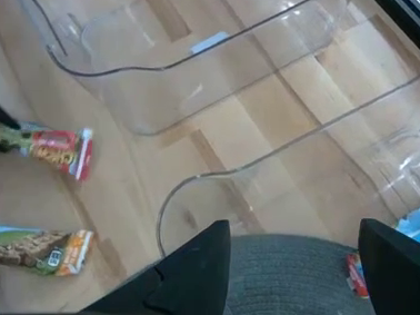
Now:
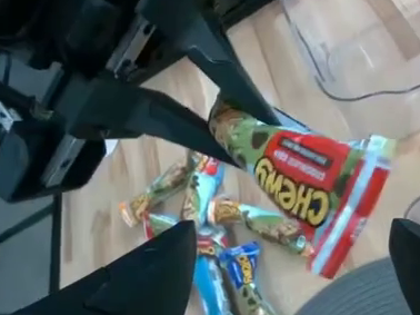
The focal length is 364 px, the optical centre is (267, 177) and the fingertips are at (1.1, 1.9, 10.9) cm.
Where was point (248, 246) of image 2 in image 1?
out of view
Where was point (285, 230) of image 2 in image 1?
[30, 248]
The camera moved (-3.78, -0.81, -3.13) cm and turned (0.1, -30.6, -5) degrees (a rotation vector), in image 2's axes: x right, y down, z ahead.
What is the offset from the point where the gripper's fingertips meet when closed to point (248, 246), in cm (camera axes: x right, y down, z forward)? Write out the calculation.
Same point in image 1: out of view, so can't triangulate
Depth by eye ≈ 37.0 cm
Right of the camera = (x - centre x) * depth / focal length = (248 - 267) * 37.0 / 364 = -1.9 cm
Down from the camera = (y - centre y) * depth / focal length = (246 - 177) * 37.0 / 364 = 7.0 cm
Offset = (right, down, depth) - fingertips = (-1.9, 7.0, 37.0) - (1.1, 1.9, 10.9) = (-3.0, 5.1, 26.1) cm
Between the fingers? no
